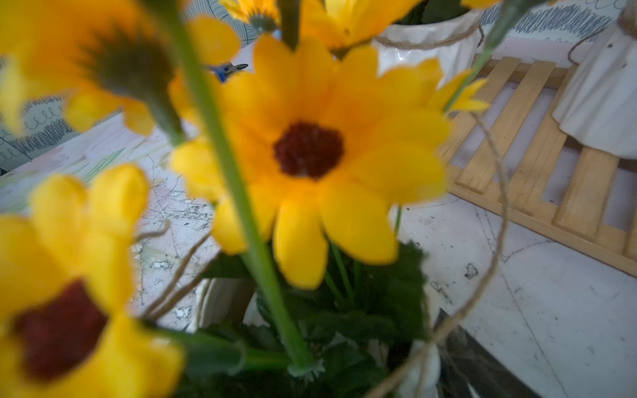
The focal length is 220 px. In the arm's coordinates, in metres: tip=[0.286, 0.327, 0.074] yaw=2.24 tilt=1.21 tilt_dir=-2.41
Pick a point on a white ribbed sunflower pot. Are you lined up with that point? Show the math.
White ribbed sunflower pot: pixel (448, 40)
Where the gripper would land if lowered vertically: (331, 351)
Offset right in the image ≈ 0.104 m
Offset up in the image ≈ 0.167 m
Image right, in the arm's axes = (cos(yaw), sin(yaw)) = (cos(2.24), sin(2.24)) = (-0.620, 0.784)
Image up, in the arm's axes = (-sin(yaw), cos(yaw)) = (-0.784, -0.620)
Move = offset right × image right + offset up × image up = 0.104 × (-0.620, 0.784) + 0.167 × (-0.784, -0.620) = (-0.195, -0.022) m
Target = tip + move = (0.286, 0.327) + (-0.195, -0.022) = (0.091, 0.305) m
Distance to move = √((-0.195)² + (-0.022)²) = 0.196 m
Lined up (within 0.02 m)? 0.196 ≥ 0.02, so no
